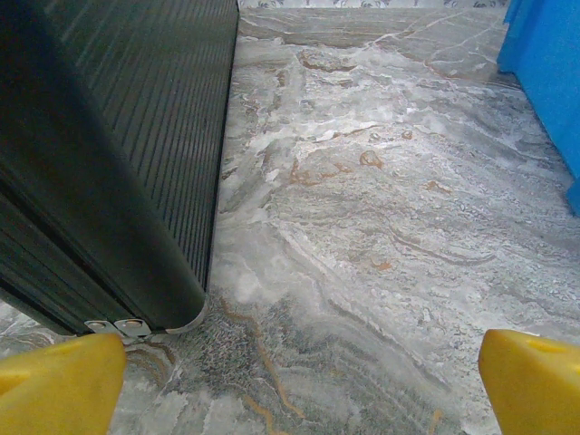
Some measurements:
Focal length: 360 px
tcp to the blue bin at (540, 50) along the approach axis, how far
6.9 inches

Gripper needs to go left or right to reach the blue bin?
right

To get the blue bin straight ahead of the gripper, up or down in its camera view?
up

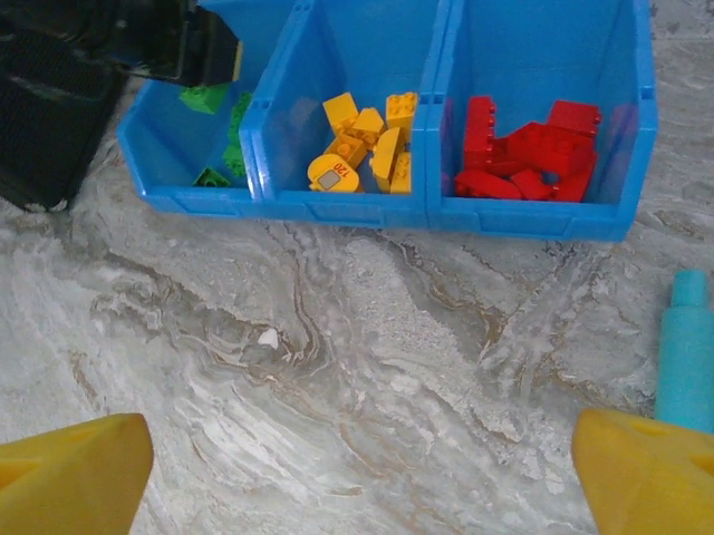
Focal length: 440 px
tcp to the teal cylindrical pen-like stick along the approach axis, how far
5.9 inches

Gripper needs to go left or right to reach the teal cylindrical pen-like stick?
right

To get the green brick at (204, 99) straight ahead of the gripper, up or down in its camera view?
up

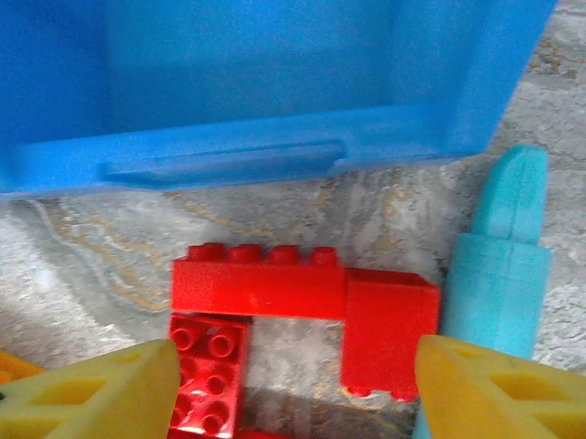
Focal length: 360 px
tcp to the small red studded plastic brick at (241, 281) along the approach axis, how far
1.5 inches

Gripper needs to go left or right to reach the small red studded plastic brick at (241, 281)?
left

